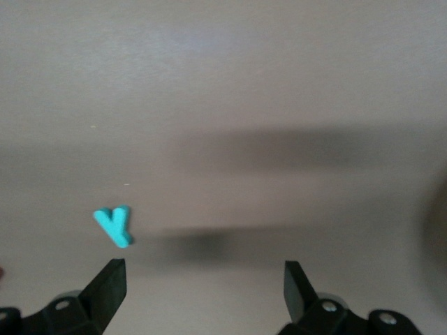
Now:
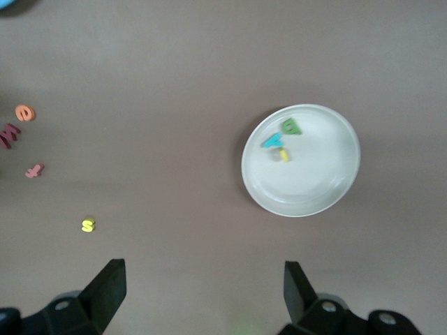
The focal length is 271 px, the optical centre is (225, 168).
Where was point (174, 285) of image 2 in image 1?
out of view
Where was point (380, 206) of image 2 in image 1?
out of view
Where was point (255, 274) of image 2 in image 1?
out of view
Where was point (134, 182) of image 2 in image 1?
[195, 294]
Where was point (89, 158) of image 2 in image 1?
[96, 249]
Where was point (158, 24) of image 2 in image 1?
out of view
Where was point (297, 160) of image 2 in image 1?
out of view
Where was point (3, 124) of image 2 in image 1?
out of view
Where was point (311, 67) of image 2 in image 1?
out of view
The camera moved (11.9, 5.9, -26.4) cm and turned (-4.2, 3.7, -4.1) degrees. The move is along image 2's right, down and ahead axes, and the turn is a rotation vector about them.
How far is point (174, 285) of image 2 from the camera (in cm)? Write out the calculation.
Match in image 1: out of view, so can't triangulate
Estimated depth ~ 56.2 cm
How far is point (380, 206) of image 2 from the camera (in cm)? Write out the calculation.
Match in image 1: out of view, so can't triangulate
Estimated depth ~ 50.4 cm
